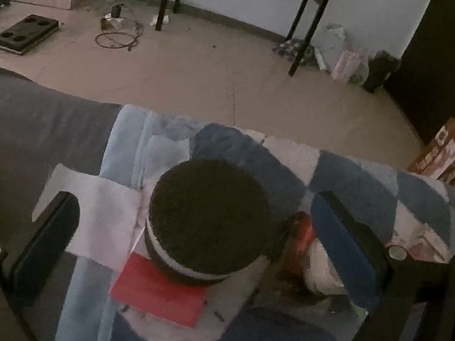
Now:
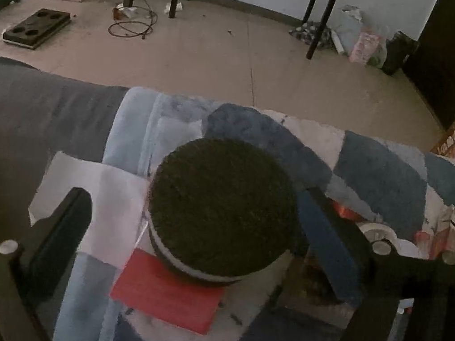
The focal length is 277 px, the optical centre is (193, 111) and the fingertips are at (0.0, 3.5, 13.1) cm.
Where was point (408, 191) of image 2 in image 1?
[378, 207]
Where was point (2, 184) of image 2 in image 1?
[3, 192]
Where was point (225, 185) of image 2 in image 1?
[211, 198]
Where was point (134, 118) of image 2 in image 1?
[127, 136]
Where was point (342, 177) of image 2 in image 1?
[315, 193]
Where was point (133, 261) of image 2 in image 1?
[129, 263]
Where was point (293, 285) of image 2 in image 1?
[268, 287]
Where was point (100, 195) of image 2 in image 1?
[96, 204]
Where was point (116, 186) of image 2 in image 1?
[111, 197]
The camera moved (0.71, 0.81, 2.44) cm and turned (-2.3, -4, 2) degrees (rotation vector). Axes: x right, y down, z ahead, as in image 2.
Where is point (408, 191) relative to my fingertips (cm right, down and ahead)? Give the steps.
In image 1: (378, 207)
Lens distortion: too large to triangulate
Estimated depth ≈ 22.9 cm
Right of the camera ≈ 23.9 cm
Down from the camera ≈ 8.9 cm
Offset = (right, down, depth) - fingertips = (23.9, 8.9, 22.9) - (0.0, 3.5, 13.1) = (23.9, 5.4, 9.8) cm
Would closing now pinch that exact spot? no
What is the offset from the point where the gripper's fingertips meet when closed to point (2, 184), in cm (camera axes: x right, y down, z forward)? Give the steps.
In image 1: (3, 192)
Lens distortion: large, but it has little effect on this depth
Corrected for the turn = (3, 192) rotated by (2.3, 4, -2) degrees = (35, 183)
Parallax in x = 35 - 2 = 33 px
Pixels from centre = 35 - 193 = -158 px
Depth = (focal length · move right - pixels from centre · move ahead) / parallax = (277 · 0.71 - (-158) · 2.44) / 33 = (196.67 - (-385.52)) / 33 = 582.19 / 33 = 17.6 cm
Right of the camera ≈ -15.3 cm
Down from the camera ≈ 5.8 cm
Offset = (right, down, depth) - fingertips = (-15.3, 5.8, 17.6) - (0.0, 3.5, 13.1) = (-15.3, 2.3, 4.5) cm
Would closing now pinch that exact spot? no
